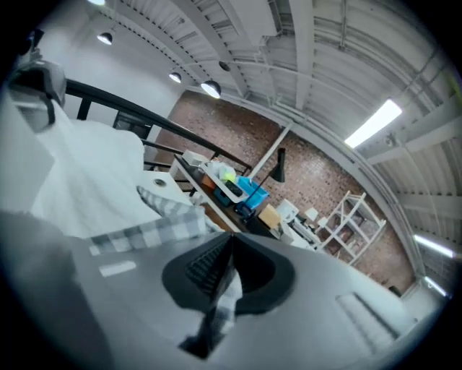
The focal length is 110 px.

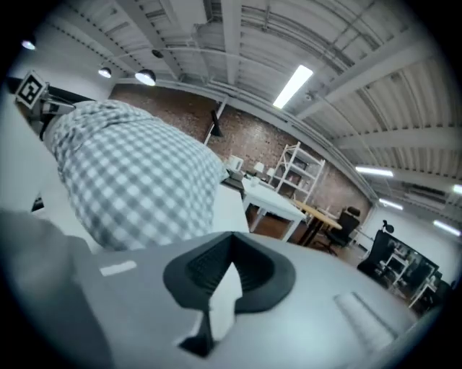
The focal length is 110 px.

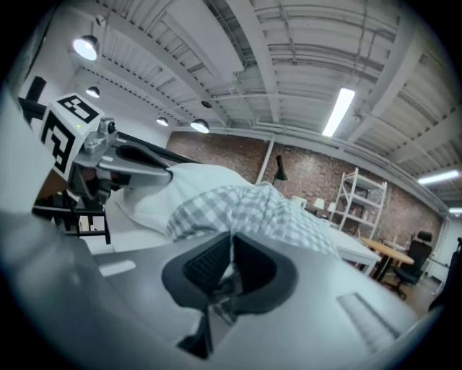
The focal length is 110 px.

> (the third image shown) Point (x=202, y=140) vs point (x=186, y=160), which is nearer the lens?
point (x=186, y=160)
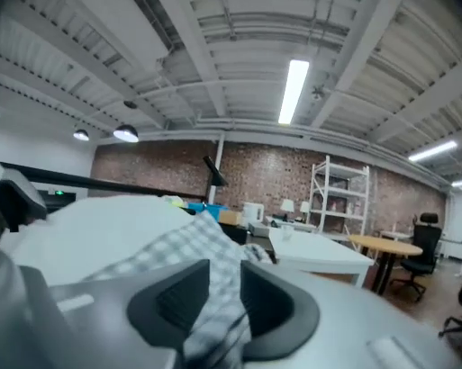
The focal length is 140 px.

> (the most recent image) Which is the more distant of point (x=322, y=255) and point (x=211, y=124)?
point (x=211, y=124)
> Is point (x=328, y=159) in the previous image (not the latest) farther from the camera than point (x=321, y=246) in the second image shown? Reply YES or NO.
YES
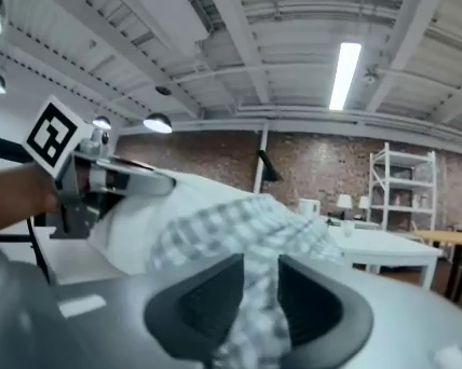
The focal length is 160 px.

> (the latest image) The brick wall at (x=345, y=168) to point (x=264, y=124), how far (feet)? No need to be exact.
6 ft
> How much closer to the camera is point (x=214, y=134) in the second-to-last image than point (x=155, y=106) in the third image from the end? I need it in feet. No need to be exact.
3 ft
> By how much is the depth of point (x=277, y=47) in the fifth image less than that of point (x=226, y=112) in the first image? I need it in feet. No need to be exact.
5 ft
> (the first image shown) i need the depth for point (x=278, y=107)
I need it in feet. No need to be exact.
8 ft
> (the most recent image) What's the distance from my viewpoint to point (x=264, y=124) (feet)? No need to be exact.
10 ft
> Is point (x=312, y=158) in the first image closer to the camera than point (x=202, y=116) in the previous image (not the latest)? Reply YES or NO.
YES
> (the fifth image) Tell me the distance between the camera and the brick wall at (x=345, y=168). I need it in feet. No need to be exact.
8 ft
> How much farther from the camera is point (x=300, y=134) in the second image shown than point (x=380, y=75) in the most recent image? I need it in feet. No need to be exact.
5 ft
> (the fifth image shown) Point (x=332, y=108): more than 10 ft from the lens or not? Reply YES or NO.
NO
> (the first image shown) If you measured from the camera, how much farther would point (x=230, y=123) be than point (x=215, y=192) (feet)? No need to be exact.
8 ft
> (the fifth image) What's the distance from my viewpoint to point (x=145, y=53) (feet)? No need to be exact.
8 ft
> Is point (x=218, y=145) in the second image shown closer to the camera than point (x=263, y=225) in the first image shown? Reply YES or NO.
NO
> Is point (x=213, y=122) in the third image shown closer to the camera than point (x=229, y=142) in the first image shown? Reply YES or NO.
NO
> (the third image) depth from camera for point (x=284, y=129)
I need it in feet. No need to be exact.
8 ft
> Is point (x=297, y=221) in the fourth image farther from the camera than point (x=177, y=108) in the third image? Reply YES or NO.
NO
